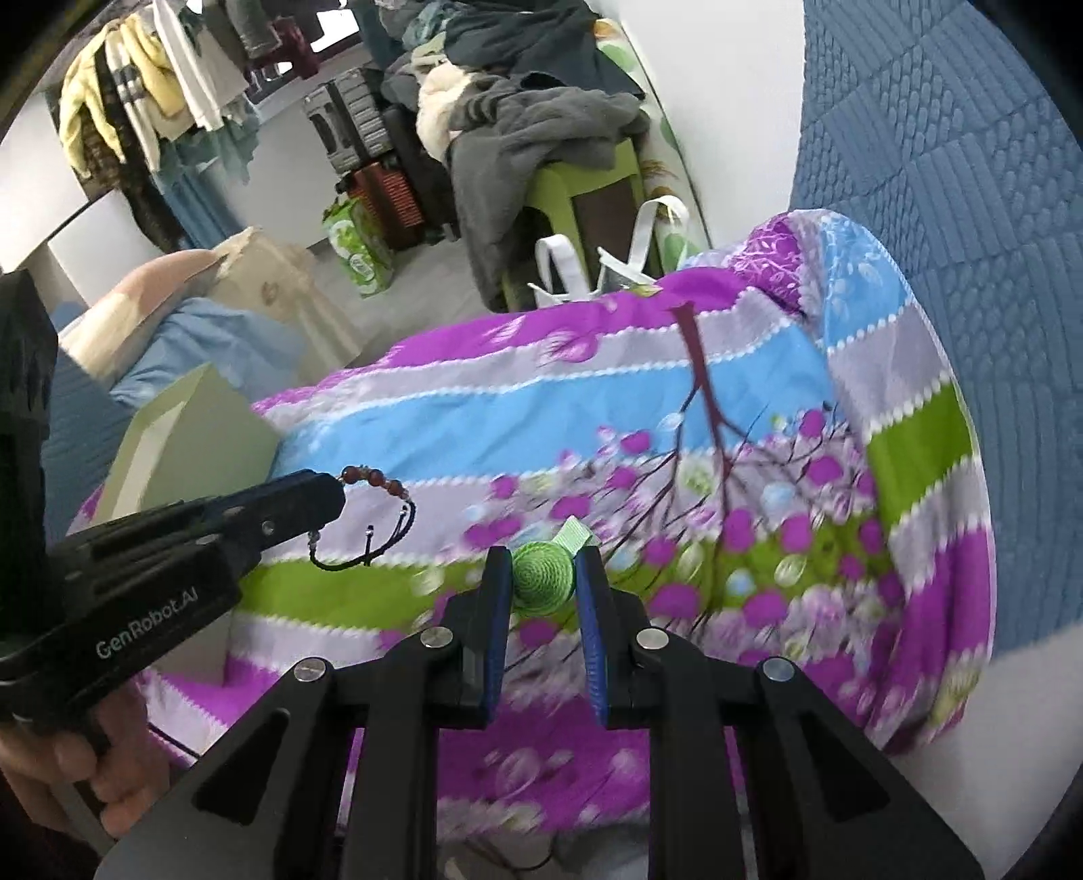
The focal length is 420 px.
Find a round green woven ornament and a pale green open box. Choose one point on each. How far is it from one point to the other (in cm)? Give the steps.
Round green woven ornament: at (542, 574), depth ≈ 11.8 cm
Pale green open box: at (182, 434), depth ≈ 22.6 cm
Offset in the image plane ≈ 27.4 cm
Depth offset = 22.6 − 11.8 = 10.8 cm
Distance = √(offset in the image plane² + depth offset²) = √(27.4² + 10.8²) = 29.5 cm
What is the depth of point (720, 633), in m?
0.175
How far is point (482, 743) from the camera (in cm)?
16.3
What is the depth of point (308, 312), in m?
0.786
